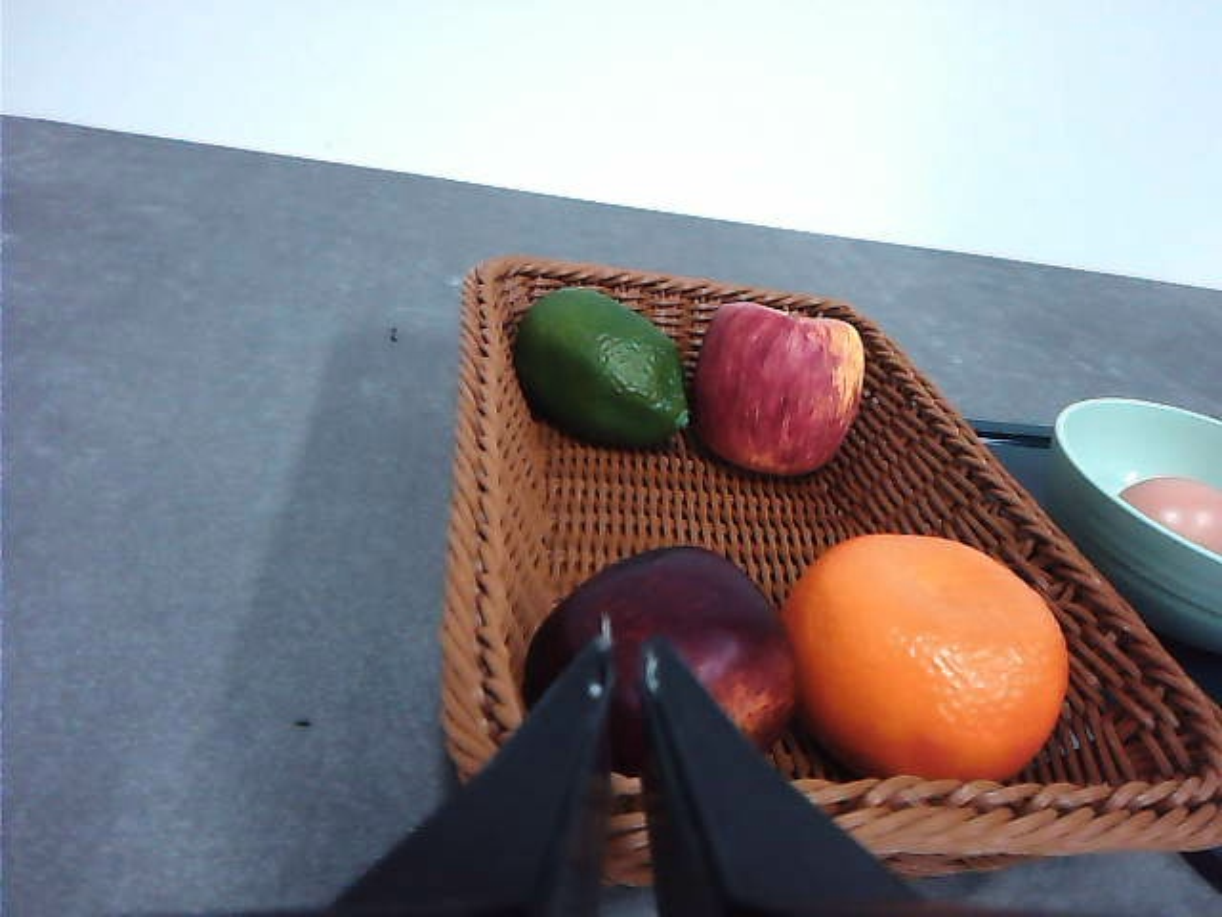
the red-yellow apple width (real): 0.069 m
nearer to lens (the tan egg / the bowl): The bowl
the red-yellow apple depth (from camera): 0.340 m
